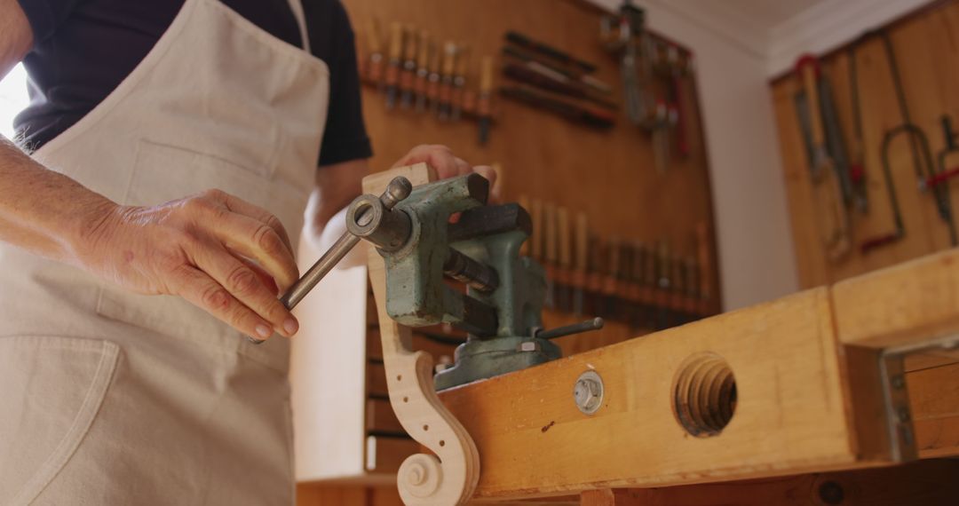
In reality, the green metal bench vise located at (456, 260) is 13 cm wide.
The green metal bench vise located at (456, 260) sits 98 cm from the camera.
